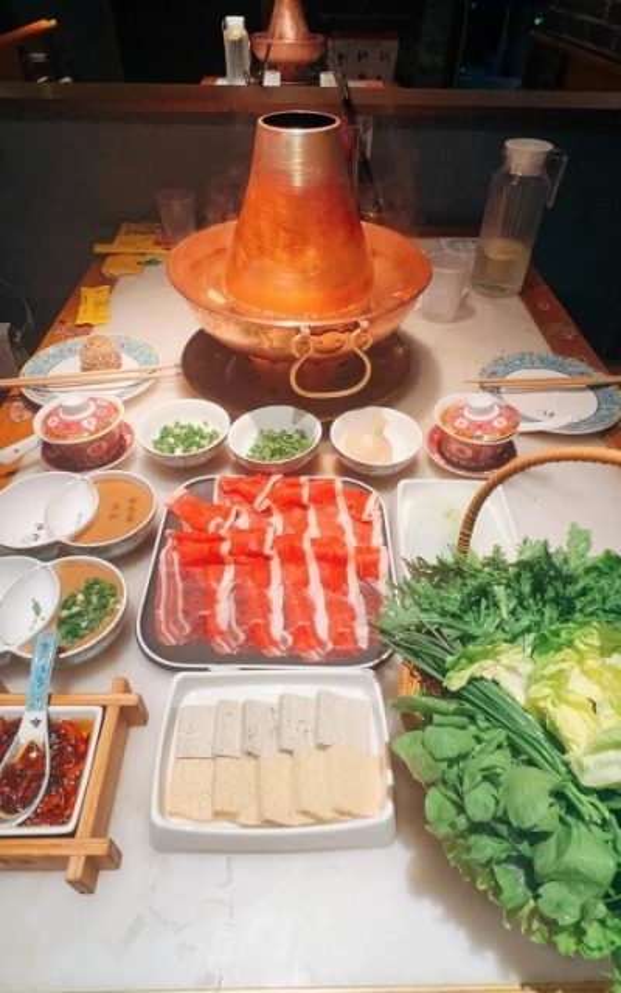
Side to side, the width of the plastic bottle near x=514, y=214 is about 89 mm.
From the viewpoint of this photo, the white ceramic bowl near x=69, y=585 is 696 mm away.
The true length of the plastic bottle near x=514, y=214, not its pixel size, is 263 mm.
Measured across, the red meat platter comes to 242 mm.
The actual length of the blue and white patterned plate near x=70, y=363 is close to 192 mm.
